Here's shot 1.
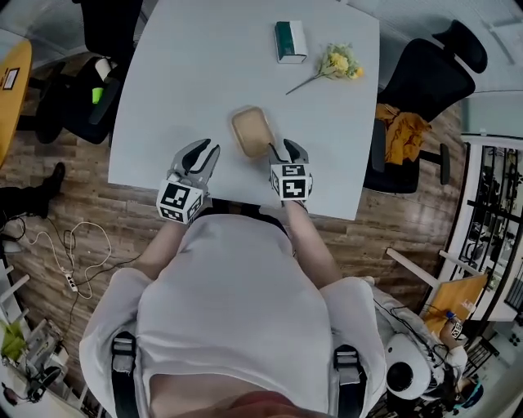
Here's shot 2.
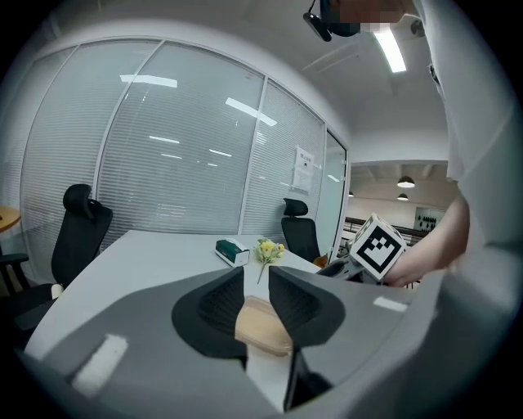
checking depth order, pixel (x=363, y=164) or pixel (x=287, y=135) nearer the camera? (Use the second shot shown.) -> That's pixel (x=287, y=135).
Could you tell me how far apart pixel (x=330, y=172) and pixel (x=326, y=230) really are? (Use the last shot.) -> About 96 centimetres.
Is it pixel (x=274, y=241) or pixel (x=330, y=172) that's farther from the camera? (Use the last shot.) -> Pixel (x=330, y=172) is the farther one.
